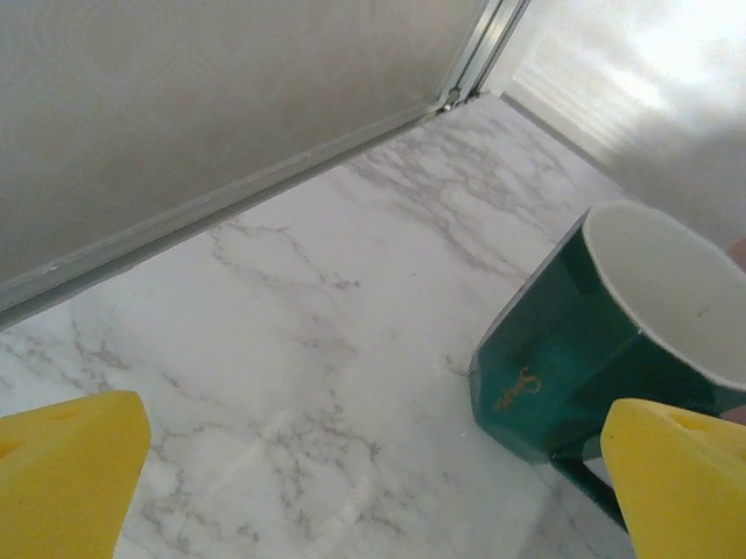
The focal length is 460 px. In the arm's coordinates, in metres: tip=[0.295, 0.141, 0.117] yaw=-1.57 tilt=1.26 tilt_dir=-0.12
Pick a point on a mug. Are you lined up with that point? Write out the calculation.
Mug: at (620, 342)
Going straight down, the gripper lands at: (278, 529)
Error right in the picture: about 0.084 m
Error up in the picture: about 0.040 m
Picture right, in the arm's axes = (cos(yaw), sin(yaw)) = (cos(-1.57), sin(-1.57)) = (0.001, -1.000)
Picture up, in the arm's axes = (-sin(yaw), cos(yaw)) = (1.000, 0.001)
Move = error right * picture right + error up * picture up = 0.084 * (0.001, -1.000) + 0.040 * (1.000, 0.001) = (0.040, -0.084) m
Target = tip + move = (0.295, 0.141) + (0.040, -0.084) = (0.335, 0.057) m
Distance to move = sqrt(0.040^2 + (-0.084)^2) = 0.093 m
Lined up (within 0.02 m)? 0.093 >= 0.02, so no
